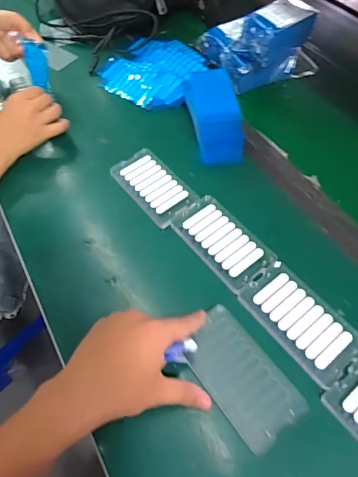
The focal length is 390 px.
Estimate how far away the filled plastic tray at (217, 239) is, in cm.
47.7
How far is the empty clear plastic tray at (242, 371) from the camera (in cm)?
38.5
